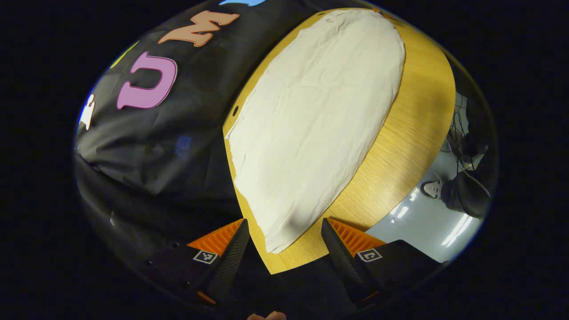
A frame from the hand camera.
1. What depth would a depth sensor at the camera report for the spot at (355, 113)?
I'd estimate 13.4 centimetres.
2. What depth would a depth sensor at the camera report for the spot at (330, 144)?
I'd estimate 15.5 centimetres.
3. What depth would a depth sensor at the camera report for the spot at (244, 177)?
I'd estimate 30.2 centimetres.
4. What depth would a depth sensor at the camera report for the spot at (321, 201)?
I'd estimate 14.9 centimetres.
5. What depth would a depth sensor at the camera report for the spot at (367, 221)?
I'd estimate 10.6 centimetres.
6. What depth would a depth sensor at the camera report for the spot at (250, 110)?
I'd estimate 39.0 centimetres.
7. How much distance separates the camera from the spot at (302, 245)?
Around 15.0 centimetres.
